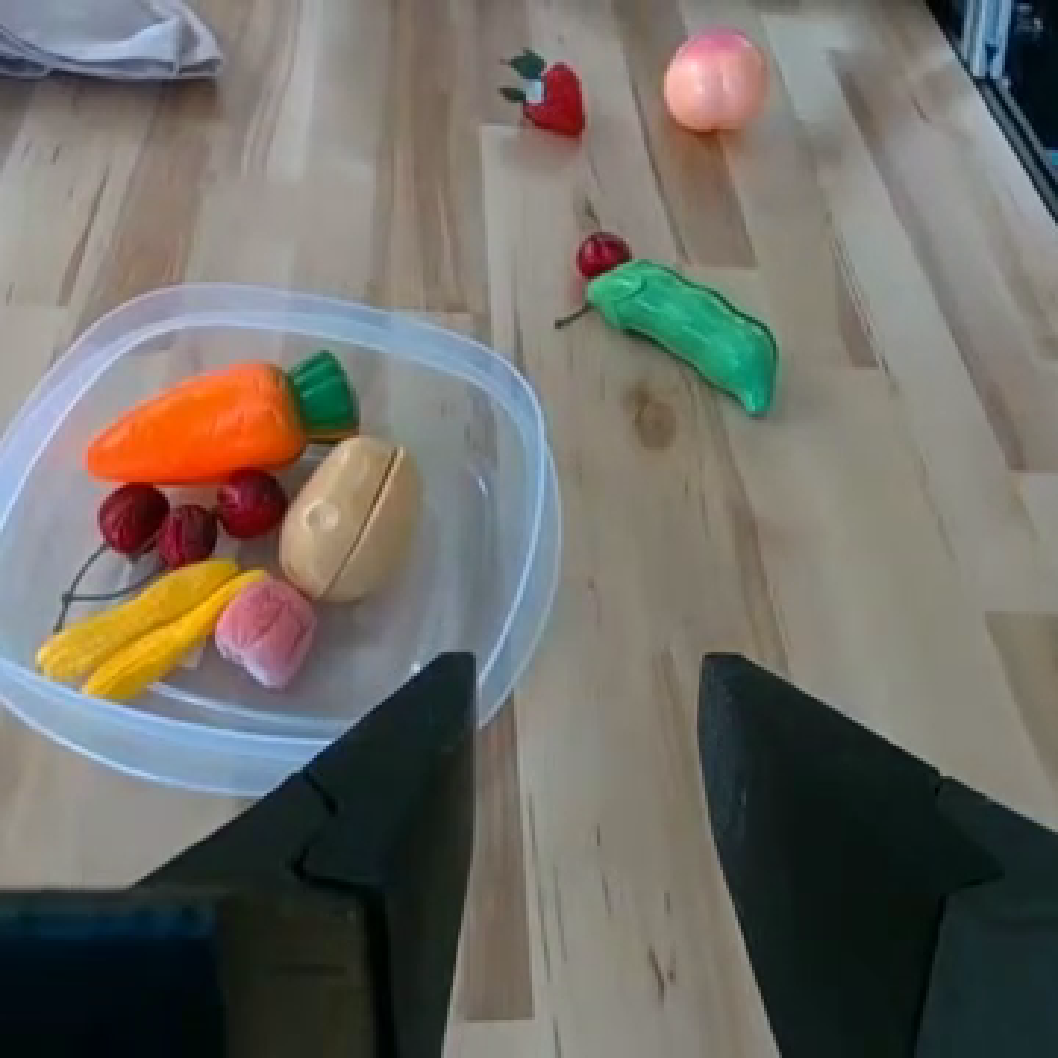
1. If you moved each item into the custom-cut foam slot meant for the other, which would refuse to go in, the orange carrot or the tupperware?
The tupperware
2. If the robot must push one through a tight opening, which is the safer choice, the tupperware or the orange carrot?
The orange carrot
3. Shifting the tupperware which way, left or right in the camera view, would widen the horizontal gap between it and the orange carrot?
Right
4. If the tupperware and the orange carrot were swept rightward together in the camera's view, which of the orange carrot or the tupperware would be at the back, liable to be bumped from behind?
The orange carrot
